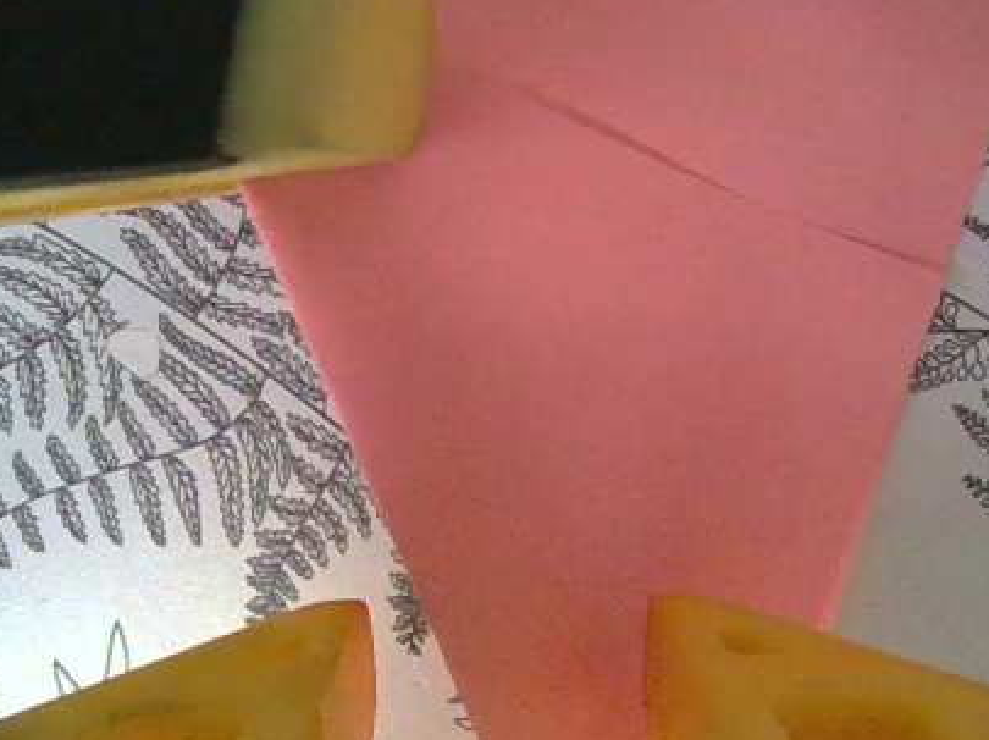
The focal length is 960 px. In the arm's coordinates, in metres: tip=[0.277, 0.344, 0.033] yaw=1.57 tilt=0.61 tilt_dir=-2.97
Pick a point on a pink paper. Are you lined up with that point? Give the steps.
Pink paper: at (614, 379)
Spot straight below the gripper: (523, 619)
Gap right in the picture ≈ 0.011 m
Gap up in the picture ≈ 0.026 m
Picture right, in the arm's axes = (cos(yaw), sin(yaw)) = (cos(1.57), sin(1.57)) = (0.001, 1.000)
Picture up, in the arm's axes = (-sin(yaw), cos(yaw)) = (-1.000, 0.001)
Move = gap right · picture right + gap up · picture up = 0.011 · (0.001, 1.000) + 0.026 · (-1.000, 0.001) = (-0.026, 0.011) m
New position = tip + move = (0.277, 0.344) + (-0.026, 0.011) = (0.251, 0.355) m
Length of the move = √((-0.026)² + 0.011²) = 0.028 m
Lined up (within 0.02 m)? 0.028 ≥ 0.02, so no
